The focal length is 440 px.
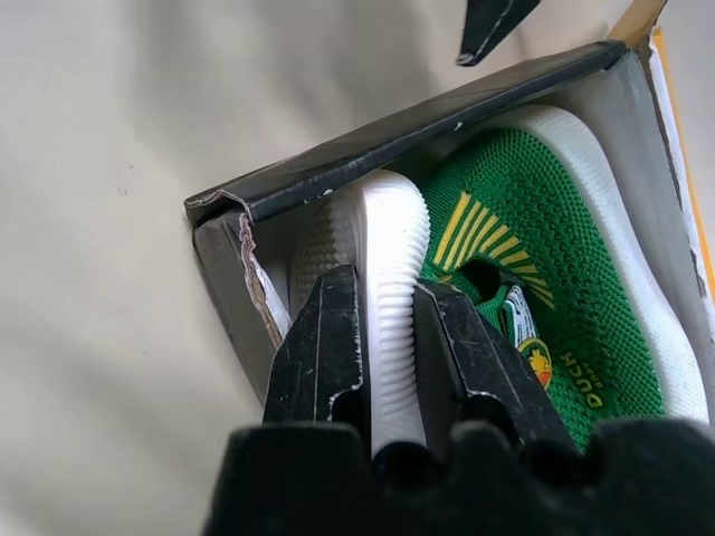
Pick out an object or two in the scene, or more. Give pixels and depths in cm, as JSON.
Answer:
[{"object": "shoes", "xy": [536, 302], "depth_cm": 13.4}]

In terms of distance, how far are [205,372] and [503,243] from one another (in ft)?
0.320

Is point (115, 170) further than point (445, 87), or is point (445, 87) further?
point (445, 87)

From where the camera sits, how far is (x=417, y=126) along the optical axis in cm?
9.2

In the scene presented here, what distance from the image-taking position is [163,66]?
13.3cm

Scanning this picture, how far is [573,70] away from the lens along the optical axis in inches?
4.17

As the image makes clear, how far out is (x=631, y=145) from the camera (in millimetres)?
116

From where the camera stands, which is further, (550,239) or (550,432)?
(550,239)

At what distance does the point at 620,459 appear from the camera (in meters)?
0.054

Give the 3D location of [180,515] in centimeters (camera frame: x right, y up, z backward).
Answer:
(-5.1, -7.4, -13.0)

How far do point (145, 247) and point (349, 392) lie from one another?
0.093 meters

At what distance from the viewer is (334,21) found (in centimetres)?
16.3

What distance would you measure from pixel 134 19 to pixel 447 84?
0.120m

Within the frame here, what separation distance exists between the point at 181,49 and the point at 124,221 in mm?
57

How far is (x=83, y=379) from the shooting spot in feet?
0.395

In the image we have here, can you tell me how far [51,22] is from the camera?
0.119m

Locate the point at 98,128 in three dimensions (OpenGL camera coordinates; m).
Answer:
(-0.072, 0.039, -0.124)
